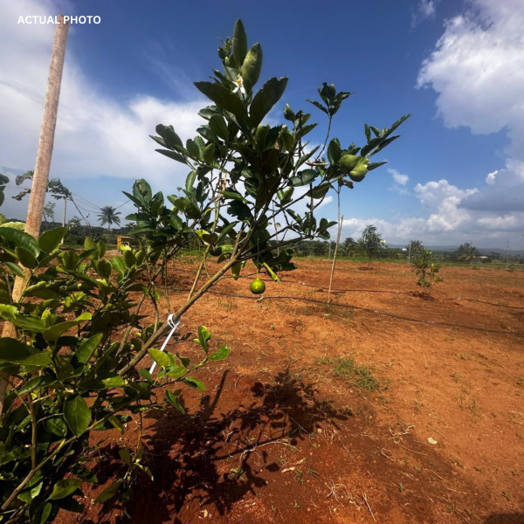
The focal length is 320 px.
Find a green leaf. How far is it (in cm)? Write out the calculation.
Position in the image: (223, 98)
Opposite edges: (195, 82), (245, 113)
Size in the image = √((245 − 195)² + (113 − 82)²) = 59 px
Actual size ≈ 9.1 cm
Distance from the camera = focal length × actual size ÷ size in the image = 320 × 9.1 ÷ 59 = 49.4 cm
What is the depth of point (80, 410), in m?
0.474
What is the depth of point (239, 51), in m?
0.521
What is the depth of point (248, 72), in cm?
50.5
